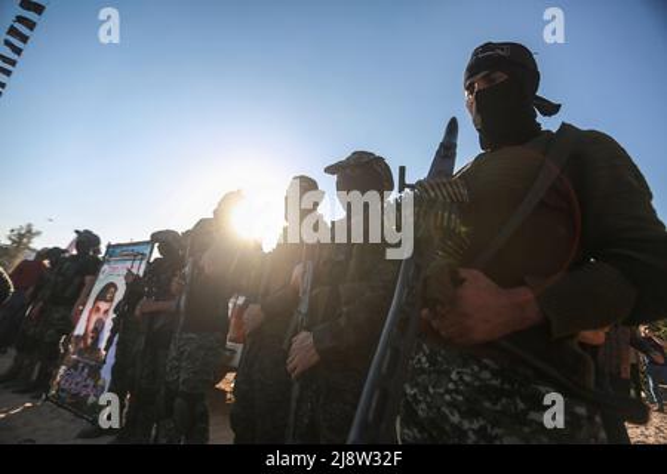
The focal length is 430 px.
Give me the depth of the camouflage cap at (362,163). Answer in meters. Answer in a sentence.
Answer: Seen from the camera, the camouflage cap at (362,163) lies at a depth of 1.56 meters.
